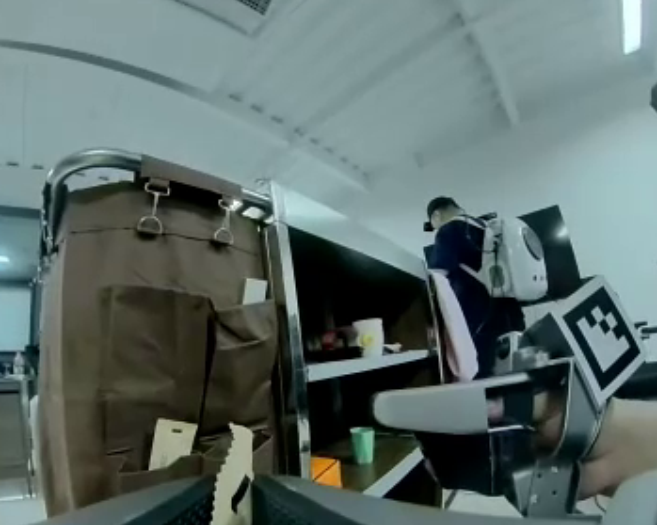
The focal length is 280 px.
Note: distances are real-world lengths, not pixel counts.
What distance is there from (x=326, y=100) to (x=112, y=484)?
316.6cm

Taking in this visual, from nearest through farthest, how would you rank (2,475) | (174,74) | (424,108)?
(2,475) < (174,74) < (424,108)

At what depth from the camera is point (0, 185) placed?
168.8cm

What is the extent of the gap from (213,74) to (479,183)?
325.9 cm

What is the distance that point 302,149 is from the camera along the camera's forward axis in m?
3.11

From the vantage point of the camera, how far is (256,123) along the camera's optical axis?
8.616 ft

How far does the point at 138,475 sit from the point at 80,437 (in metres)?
0.08

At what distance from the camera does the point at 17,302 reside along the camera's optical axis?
5.786 ft

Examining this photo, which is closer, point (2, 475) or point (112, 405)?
point (112, 405)

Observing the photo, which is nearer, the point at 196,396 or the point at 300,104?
the point at 196,396

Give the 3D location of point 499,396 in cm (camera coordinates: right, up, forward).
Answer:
(10.8, -7.3, 15.7)

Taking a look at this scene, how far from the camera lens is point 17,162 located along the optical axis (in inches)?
64.98

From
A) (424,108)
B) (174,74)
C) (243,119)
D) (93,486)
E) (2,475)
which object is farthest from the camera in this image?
(424,108)

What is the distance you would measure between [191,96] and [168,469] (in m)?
2.57

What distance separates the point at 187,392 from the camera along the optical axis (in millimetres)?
267

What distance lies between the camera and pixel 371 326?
2.326 feet

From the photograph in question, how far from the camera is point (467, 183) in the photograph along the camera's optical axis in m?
3.77

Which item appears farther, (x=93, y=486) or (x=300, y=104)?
(x=300, y=104)

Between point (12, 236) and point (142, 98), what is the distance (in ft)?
6.99

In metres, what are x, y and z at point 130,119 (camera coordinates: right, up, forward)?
(-1.514, 1.294, 1.951)

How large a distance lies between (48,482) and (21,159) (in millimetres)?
3031

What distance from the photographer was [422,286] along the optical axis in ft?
3.63

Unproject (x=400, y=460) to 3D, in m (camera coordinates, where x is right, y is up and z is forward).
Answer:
(0.245, -0.558, 0.727)
